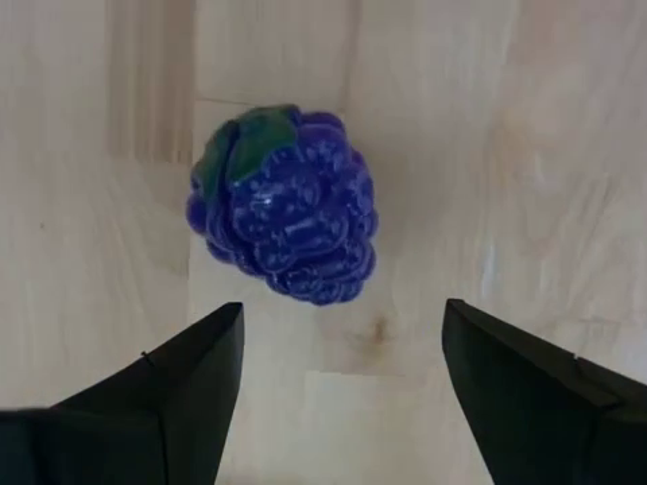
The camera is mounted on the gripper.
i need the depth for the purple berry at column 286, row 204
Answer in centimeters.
10.6 cm or so.
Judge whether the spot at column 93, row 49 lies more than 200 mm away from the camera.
no
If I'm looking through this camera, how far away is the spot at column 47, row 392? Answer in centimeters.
It's roughly 17.0 cm from the lens.
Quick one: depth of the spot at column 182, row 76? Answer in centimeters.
Its depth is about 13.0 cm.
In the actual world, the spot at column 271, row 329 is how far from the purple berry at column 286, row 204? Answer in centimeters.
That's roughly 7.5 cm.
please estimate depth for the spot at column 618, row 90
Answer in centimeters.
It's 14.3 cm away.
